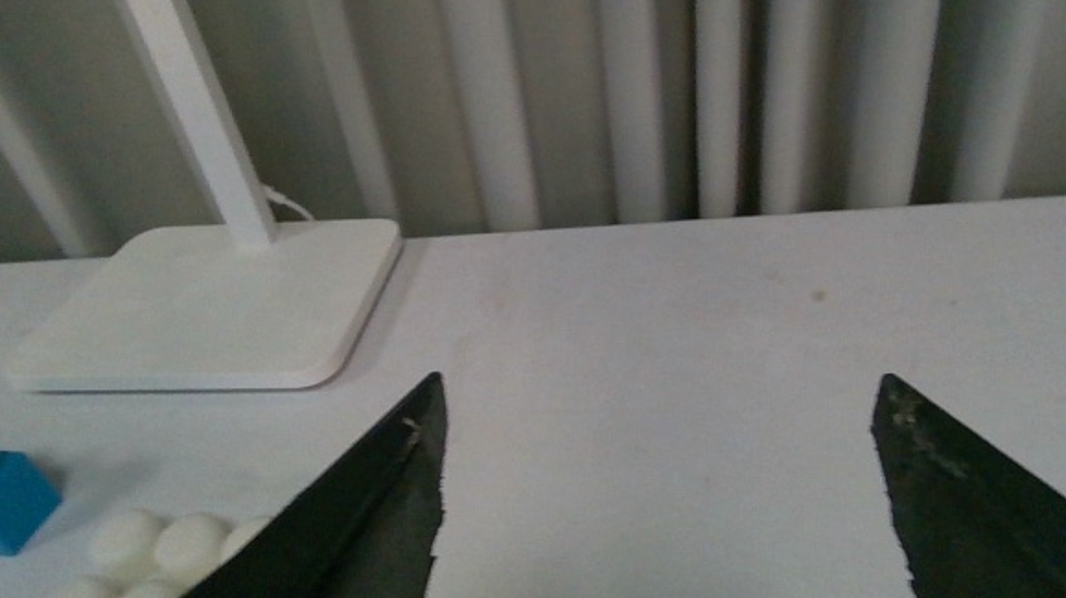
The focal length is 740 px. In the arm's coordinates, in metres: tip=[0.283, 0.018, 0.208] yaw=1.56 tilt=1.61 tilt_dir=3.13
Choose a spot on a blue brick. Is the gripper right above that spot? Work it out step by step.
Blue brick: at (26, 499)
Where the gripper would land: below the image
Offset right in the image ≈ -0.294 m
Offset up in the image ≈ 0.168 m
Image right, in the arm's axes = (cos(yaw), sin(yaw)) = (cos(1.56), sin(1.56)) = (0.011, 1.000)
Image up, in the arm's axes = (-sin(yaw), cos(yaw)) = (-1.000, 0.011)
Move = offset right × image right + offset up × image up = -0.294 × (0.011, 1.000) + 0.168 × (-1.000, 0.011) = (-0.171, -0.292) m
Goal = tip + move = (0.283, 0.018) + (-0.171, -0.292) = (0.112, -0.274) m
Distance to move = √((-0.171)² + (-0.292)²) = 0.338 m
Lined up (within 0.02 m)? 0.338 ≥ 0.02, so no
